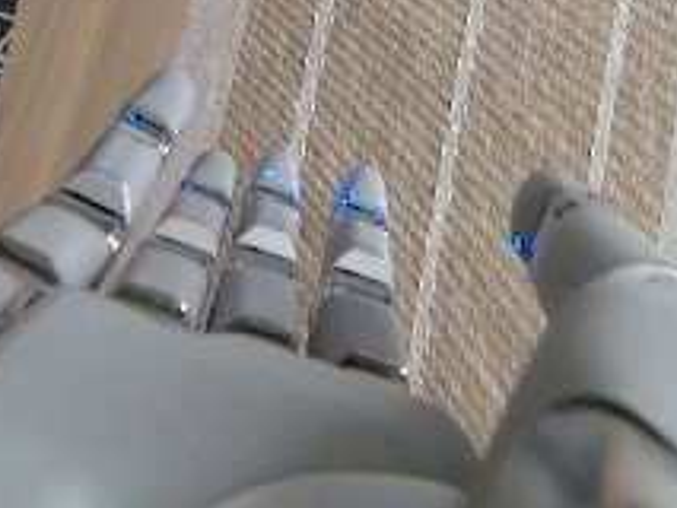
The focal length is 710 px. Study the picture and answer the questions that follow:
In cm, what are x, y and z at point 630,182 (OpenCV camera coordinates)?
(21.3, -5.0, 50.8)

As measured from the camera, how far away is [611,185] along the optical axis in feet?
1.664

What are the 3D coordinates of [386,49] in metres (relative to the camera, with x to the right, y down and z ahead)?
(0.035, -0.138, 0.496)

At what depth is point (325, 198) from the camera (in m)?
0.494

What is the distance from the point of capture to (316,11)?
0.493 meters

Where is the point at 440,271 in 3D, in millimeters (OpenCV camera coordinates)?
(72, 9, 498)

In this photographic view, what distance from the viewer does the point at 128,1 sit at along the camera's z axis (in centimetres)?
35.0

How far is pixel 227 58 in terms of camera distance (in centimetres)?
48.9

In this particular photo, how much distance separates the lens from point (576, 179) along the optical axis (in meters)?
0.512

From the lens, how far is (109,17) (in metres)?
0.330

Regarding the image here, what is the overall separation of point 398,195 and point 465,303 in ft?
0.275

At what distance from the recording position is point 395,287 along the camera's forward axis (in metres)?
0.494

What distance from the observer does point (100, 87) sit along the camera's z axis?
0.343 metres

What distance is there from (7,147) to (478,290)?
0.331 m
